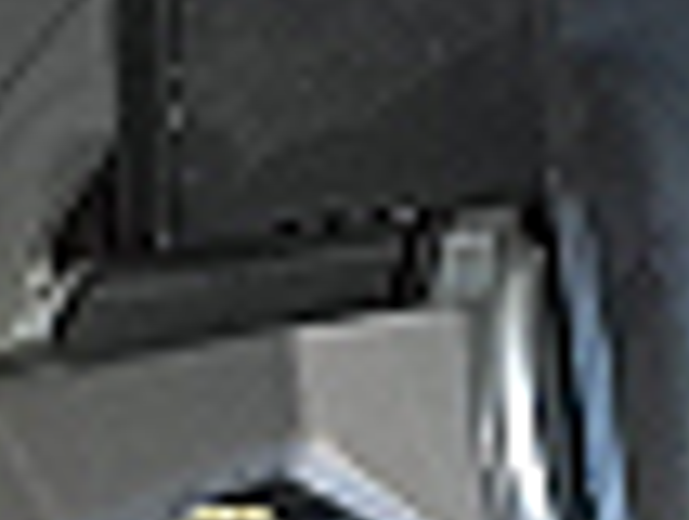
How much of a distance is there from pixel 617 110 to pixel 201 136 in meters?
0.184

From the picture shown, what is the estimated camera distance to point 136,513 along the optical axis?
19.2 cm

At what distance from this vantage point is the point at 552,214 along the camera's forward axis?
36.5 centimetres

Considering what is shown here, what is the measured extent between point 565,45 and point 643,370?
0.119m

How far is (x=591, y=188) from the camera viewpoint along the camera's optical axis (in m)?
0.399

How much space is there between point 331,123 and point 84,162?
10.7 centimetres

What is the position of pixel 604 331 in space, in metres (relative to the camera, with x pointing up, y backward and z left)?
(-0.023, -0.364, -0.084)

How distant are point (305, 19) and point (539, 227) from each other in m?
0.173

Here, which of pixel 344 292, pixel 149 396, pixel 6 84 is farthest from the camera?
pixel 6 84

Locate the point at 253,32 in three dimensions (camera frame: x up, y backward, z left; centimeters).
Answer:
(9.9, -49.1, 3.9)

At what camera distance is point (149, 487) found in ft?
0.639

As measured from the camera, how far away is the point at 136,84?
49.0 cm

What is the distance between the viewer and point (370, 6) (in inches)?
18.57

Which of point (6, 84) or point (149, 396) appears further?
point (6, 84)

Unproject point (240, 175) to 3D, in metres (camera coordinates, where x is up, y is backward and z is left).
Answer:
(0.036, -0.480, 0.044)

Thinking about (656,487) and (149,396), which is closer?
(149,396)

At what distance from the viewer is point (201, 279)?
371mm

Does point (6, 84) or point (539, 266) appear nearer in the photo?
point (539, 266)

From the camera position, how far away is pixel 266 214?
0.472 meters

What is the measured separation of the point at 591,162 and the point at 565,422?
10.0cm

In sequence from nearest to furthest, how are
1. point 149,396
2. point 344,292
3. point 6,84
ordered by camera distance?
point 149,396 < point 344,292 < point 6,84

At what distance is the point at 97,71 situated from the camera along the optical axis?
48.6cm

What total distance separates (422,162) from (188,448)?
26.0cm
